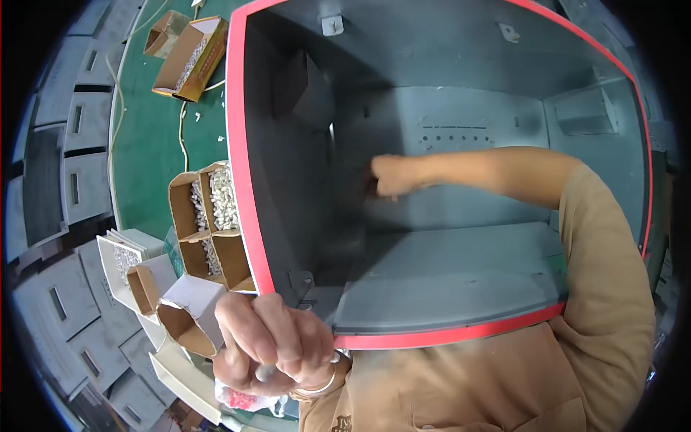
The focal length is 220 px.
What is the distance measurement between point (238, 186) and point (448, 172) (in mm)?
205

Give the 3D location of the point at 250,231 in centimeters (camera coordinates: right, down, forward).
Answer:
(-6.9, 0.2, 14.9)

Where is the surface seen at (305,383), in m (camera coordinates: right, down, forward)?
(-0.031, 0.119, 0.139)

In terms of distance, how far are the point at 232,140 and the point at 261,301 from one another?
0.355 ft

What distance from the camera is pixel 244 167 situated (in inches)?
5.35

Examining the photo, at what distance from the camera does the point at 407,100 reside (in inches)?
14.56

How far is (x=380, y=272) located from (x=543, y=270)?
8.64 inches

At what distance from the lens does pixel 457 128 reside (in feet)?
1.21

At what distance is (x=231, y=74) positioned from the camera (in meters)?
0.12

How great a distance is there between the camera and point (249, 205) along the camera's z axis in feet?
0.47

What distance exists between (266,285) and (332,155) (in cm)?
32.9

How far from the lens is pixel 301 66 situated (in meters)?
0.18

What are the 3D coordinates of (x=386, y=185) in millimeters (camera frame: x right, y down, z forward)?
(51, -55, 277)

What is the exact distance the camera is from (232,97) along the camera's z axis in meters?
0.12

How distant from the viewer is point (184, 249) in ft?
1.37

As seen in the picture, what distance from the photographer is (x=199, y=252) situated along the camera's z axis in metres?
0.45

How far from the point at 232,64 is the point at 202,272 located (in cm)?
50.4
